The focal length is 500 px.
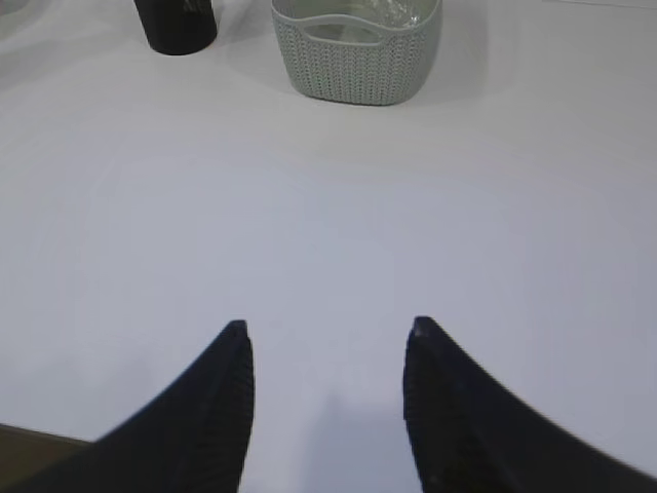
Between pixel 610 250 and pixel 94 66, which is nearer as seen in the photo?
pixel 610 250

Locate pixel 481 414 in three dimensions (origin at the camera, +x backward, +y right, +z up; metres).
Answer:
(-0.078, 0.023, -0.029)

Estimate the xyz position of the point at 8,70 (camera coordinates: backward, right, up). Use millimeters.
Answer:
(-553, -351, 171)

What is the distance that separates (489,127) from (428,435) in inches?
16.62

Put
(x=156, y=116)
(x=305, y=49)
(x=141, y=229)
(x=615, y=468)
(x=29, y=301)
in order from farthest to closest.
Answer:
1. (x=156, y=116)
2. (x=305, y=49)
3. (x=141, y=229)
4. (x=29, y=301)
5. (x=615, y=468)

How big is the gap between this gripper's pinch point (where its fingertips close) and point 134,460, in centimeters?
6.0

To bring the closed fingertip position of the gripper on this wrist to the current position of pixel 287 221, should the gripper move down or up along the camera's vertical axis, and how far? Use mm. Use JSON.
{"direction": "up", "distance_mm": 30}

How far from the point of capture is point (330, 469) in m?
0.30

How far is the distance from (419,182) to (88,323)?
28.3 centimetres

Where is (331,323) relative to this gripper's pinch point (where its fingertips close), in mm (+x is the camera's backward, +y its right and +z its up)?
(-239, 1, -43)

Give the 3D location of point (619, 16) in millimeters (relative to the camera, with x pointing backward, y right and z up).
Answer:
(-581, 331, 241)

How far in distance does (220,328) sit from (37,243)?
17.4 centimetres

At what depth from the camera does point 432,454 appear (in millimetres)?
97

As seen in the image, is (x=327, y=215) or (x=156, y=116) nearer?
(x=327, y=215)

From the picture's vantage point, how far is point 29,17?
618 millimetres

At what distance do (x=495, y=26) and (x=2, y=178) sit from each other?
0.53 m

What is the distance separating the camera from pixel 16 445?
317 mm

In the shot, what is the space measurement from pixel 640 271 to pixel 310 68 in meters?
0.32

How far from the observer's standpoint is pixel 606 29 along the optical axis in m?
0.57

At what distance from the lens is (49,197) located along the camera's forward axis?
438 mm

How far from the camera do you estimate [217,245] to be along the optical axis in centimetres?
40.3

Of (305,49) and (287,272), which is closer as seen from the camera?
(287,272)

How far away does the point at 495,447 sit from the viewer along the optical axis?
6.9cm

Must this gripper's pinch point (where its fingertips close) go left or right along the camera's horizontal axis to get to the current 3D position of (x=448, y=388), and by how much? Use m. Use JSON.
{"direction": "right", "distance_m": 0.021}

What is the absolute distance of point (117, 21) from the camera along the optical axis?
0.61m

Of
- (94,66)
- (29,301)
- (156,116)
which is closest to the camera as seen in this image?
(29,301)

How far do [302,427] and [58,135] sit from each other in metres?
0.36
